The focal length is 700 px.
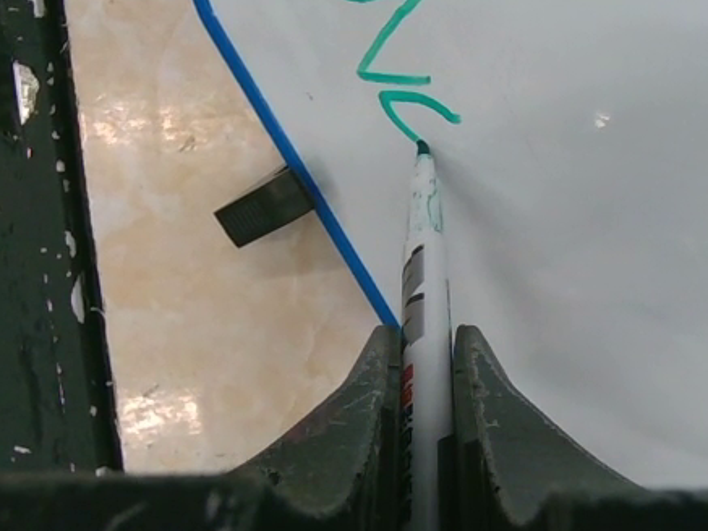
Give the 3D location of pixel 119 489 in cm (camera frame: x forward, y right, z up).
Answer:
(3.6, -1.1, -1.1)

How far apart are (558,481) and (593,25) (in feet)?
0.335

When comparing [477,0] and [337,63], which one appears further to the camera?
[337,63]

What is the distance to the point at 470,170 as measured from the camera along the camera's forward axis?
0.177 meters

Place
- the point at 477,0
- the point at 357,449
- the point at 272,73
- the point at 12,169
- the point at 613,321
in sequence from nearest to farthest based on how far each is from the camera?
the point at 357,449 → the point at 477,0 → the point at 613,321 → the point at 272,73 → the point at 12,169

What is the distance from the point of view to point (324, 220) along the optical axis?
215mm

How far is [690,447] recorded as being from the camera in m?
0.177

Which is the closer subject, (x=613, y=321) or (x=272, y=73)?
(x=613, y=321)

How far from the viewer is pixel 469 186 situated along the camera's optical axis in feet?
0.589

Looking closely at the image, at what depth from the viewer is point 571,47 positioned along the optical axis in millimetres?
142

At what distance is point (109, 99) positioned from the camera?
0.749 feet

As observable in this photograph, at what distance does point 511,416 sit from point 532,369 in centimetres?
11.3

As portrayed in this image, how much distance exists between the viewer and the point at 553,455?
0.076 m

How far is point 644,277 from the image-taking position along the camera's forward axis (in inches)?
6.33

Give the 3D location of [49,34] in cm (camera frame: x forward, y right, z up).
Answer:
(22.4, -9.1, 7.0)

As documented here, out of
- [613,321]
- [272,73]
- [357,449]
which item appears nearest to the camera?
[357,449]

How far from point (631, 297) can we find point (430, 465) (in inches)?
3.83

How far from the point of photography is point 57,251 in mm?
233

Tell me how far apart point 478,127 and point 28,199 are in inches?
5.66

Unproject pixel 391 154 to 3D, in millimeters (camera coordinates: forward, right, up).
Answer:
(190, 11, 30)

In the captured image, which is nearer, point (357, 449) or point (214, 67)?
point (357, 449)

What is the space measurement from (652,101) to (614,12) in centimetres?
2.0

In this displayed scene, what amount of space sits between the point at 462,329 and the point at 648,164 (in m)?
0.057
